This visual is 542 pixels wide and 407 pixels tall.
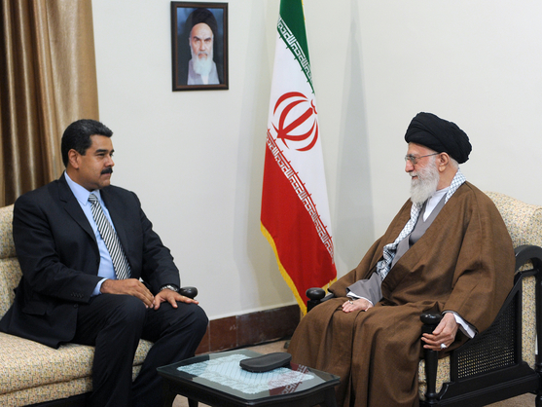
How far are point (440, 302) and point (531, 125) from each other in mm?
1196

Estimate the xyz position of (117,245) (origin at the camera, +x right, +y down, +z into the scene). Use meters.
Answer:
(-0.77, 0.21, 3.35)

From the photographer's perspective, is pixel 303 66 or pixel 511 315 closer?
pixel 511 315

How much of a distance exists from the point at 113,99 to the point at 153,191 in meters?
0.62

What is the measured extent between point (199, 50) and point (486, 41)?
174cm

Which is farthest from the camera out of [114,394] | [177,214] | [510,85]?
[177,214]

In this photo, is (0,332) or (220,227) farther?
(220,227)

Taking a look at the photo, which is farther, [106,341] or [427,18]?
[427,18]

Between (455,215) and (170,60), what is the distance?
2094mm

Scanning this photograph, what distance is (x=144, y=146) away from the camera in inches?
164

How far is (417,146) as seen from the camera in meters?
3.20

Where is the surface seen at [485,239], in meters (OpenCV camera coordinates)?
(0.93, 0.15, 2.95)

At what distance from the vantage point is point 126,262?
11.1ft

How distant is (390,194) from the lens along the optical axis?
14.2 ft

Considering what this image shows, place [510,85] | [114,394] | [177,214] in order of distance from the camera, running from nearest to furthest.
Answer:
[114,394] < [510,85] < [177,214]

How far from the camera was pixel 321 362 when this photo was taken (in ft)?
9.95

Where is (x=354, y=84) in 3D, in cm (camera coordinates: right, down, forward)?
(56, -80, 451)

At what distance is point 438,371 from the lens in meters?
2.80

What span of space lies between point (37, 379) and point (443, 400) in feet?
5.50

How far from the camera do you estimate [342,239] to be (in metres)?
4.73

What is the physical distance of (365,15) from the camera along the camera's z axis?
173 inches

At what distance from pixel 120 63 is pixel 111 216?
1.13 m

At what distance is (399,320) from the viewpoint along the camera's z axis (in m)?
2.88
